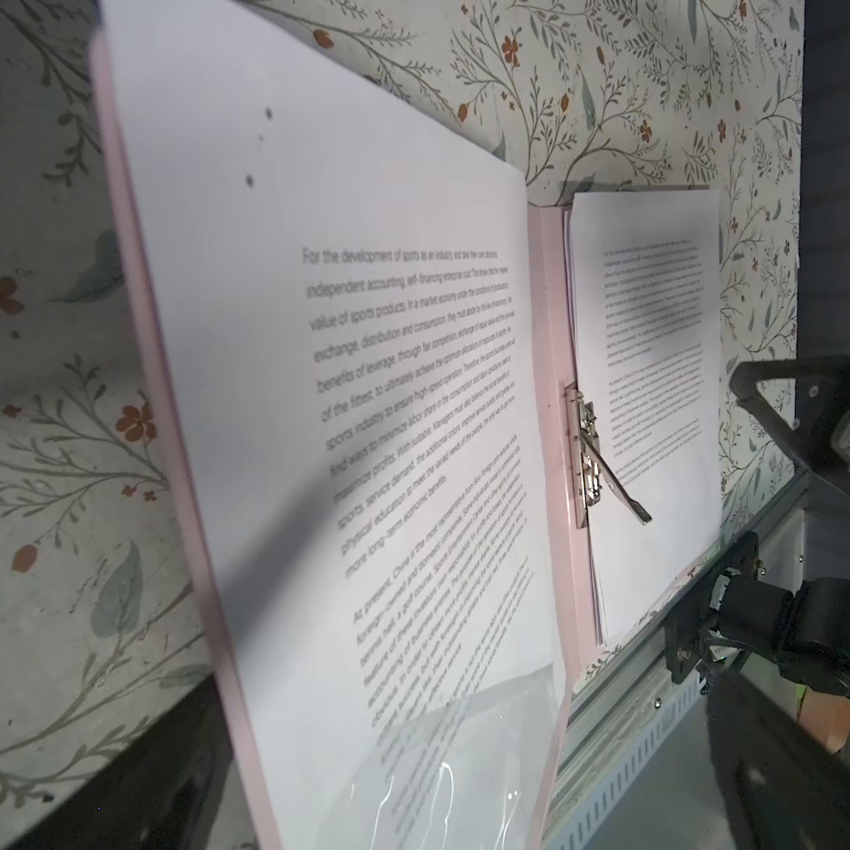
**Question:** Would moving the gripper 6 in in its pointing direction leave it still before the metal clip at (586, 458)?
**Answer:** Yep

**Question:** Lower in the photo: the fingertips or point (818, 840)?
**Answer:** Point (818, 840)

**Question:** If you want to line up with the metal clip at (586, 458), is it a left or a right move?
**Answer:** Right

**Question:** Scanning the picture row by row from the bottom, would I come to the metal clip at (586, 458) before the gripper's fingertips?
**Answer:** Nope

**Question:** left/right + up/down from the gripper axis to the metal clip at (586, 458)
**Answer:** 3.3 in to the right and 3.2 in down

